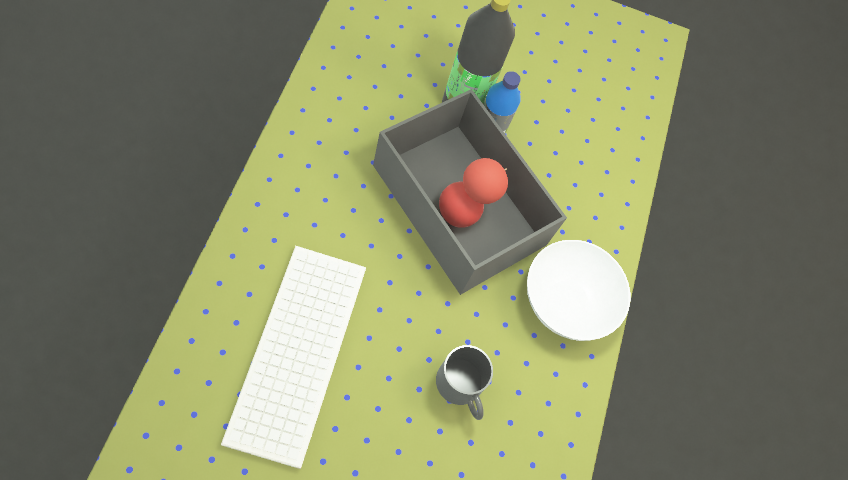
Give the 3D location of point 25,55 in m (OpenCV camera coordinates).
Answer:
(-1.106, -0.512, 2.180)

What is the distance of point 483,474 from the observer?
4.210ft

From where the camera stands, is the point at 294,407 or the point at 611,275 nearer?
the point at 294,407

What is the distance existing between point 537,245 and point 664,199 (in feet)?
3.394

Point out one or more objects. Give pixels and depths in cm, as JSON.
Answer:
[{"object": "mug", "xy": [466, 377], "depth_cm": 134.1}, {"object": "bottle", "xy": [481, 51], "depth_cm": 135.8}]

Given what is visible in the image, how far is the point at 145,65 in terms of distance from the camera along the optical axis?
222.7 cm

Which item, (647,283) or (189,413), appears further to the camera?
(647,283)

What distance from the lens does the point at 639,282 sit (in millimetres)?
2193

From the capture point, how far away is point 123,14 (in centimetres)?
228.5

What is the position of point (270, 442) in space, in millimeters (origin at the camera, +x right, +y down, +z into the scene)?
(-241, 318, 1235)

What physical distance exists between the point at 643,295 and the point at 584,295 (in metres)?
0.804

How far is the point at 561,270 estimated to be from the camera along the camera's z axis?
1447 mm

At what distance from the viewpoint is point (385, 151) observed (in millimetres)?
1397

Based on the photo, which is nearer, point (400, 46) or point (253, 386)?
point (253, 386)

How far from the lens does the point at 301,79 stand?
1539mm

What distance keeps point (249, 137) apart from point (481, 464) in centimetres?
125.2

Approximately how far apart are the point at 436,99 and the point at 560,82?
0.272m

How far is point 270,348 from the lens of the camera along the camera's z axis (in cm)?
129.6
